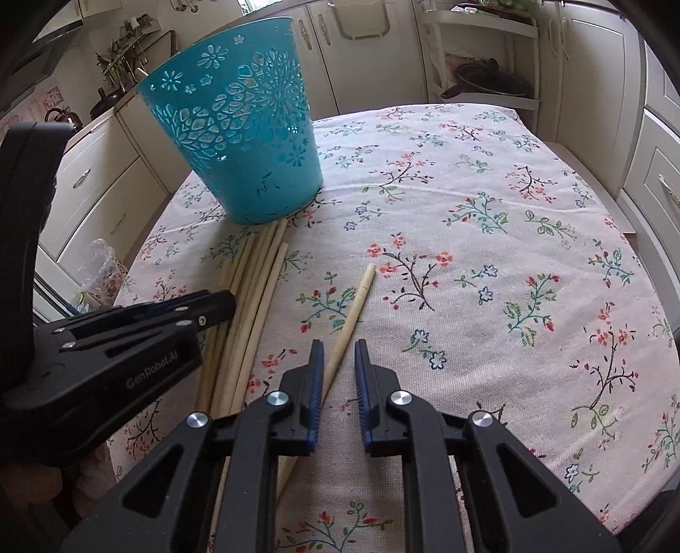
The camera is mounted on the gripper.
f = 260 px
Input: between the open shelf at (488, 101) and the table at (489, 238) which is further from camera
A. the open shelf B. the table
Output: A
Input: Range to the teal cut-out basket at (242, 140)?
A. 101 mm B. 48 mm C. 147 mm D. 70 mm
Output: C
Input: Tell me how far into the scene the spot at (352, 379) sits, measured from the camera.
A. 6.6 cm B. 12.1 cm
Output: B
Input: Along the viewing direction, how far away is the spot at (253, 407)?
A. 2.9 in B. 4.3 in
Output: A
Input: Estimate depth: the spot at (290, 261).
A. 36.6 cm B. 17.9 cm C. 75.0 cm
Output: B
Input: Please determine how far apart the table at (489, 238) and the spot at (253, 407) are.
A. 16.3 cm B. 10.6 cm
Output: A
